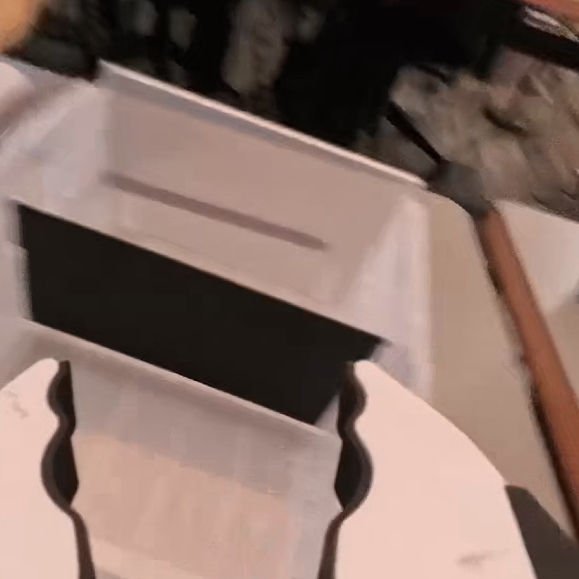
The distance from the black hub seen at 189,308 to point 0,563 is 23.3 centimetres.
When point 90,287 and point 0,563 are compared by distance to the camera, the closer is point 0,563.
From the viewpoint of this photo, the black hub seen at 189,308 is 29.6 centimetres away.
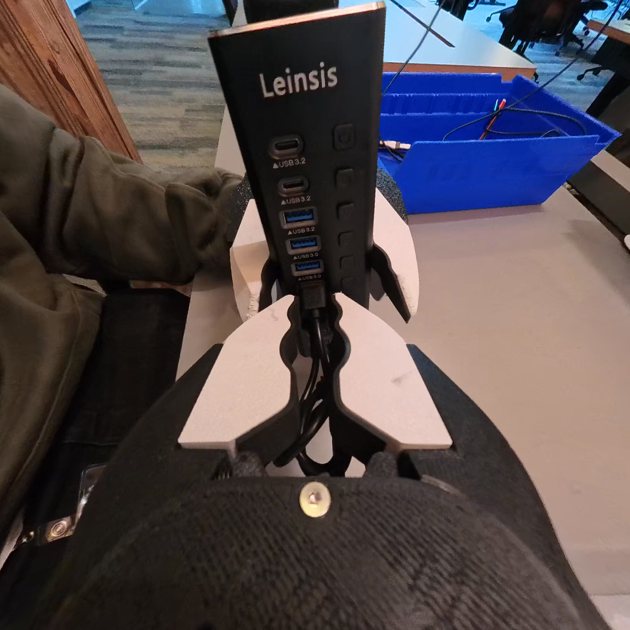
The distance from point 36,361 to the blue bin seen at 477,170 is 48.2 centimetres.
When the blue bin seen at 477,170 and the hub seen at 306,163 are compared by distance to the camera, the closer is the hub.
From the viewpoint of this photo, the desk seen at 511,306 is 30.1 centimetres away.
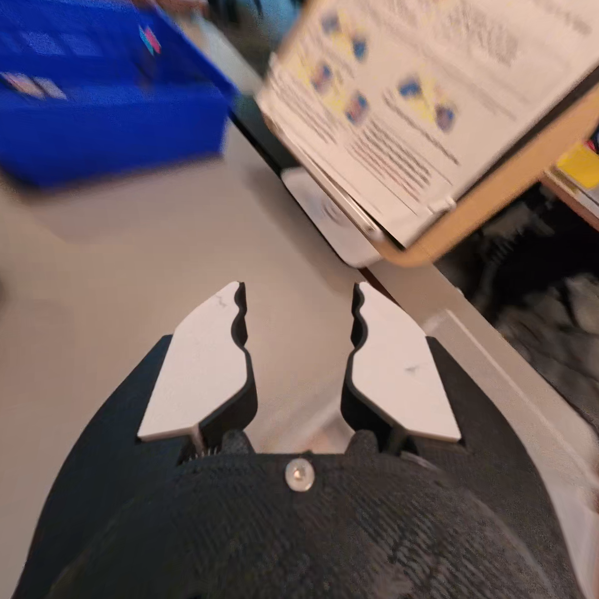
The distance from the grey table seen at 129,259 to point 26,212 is 11.8 centimetres.
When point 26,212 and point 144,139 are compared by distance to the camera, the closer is point 26,212.
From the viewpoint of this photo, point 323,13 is 30.6 centimetres away.
